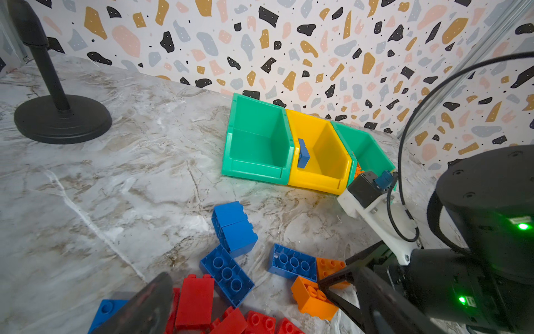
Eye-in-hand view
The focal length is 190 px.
how far the red legos at (195,301) from gripper fingers
Tell me briefly.
My estimate: 12.7 centimeters.
